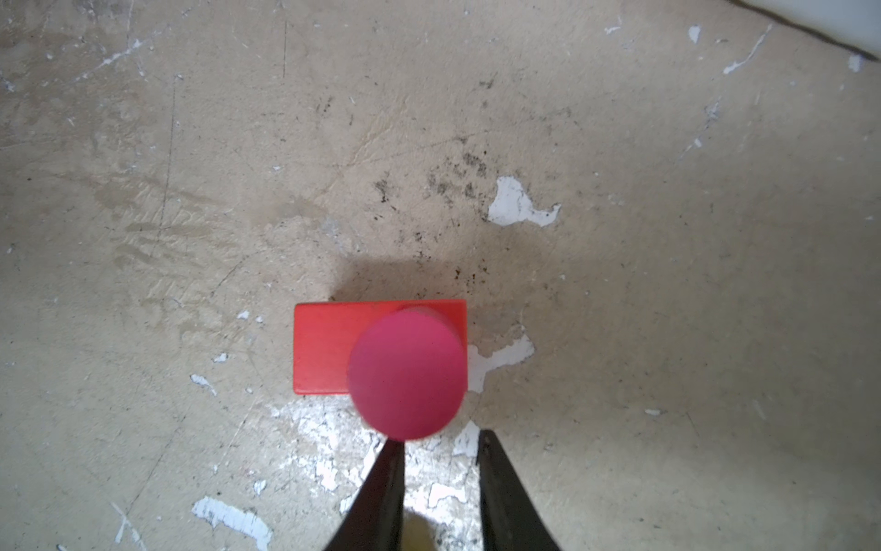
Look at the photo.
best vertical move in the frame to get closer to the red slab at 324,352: up
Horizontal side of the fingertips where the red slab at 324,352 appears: left
